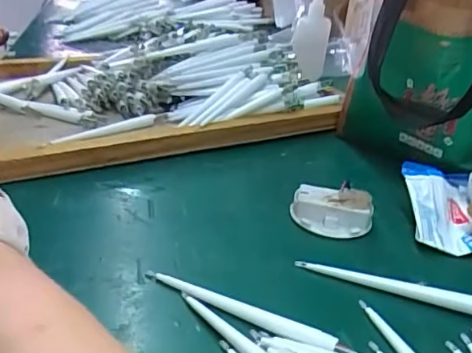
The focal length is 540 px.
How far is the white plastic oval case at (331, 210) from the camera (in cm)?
42.2
